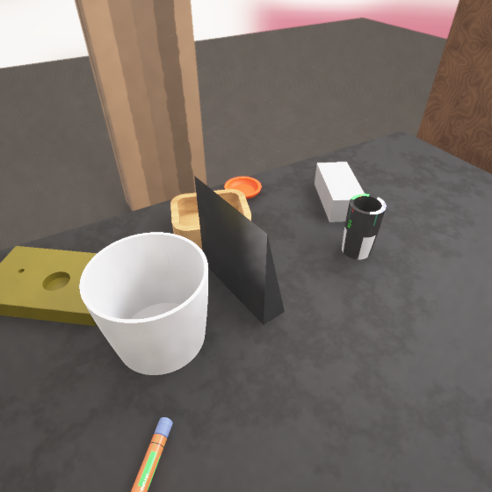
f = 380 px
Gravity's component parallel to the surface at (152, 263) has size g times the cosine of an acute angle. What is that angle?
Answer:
around 6 degrees
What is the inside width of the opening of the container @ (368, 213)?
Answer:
around 30 mm
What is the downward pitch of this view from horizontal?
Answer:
around 41 degrees
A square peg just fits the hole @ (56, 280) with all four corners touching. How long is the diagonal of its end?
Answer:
around 27 mm
